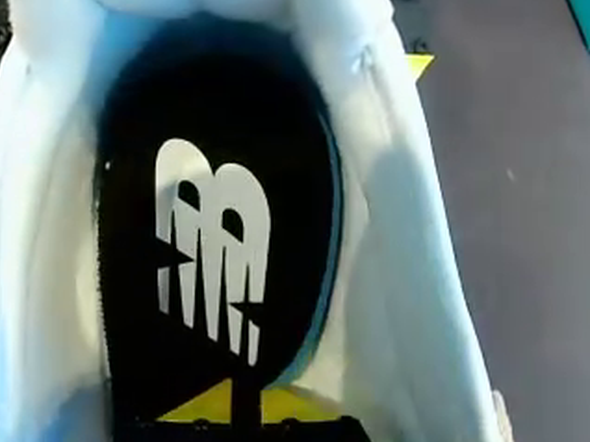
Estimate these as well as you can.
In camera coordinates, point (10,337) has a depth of 5.4 cm.
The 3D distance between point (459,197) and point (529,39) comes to 11.4 cm.
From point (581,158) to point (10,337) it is 24.2 cm.
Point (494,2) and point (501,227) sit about 12.6 cm from each other.
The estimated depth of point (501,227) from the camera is 15.4 cm.
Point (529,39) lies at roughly 17.3 cm from the camera.
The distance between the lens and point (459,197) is 15.2 cm.
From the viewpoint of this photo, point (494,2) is 17.3 cm away.
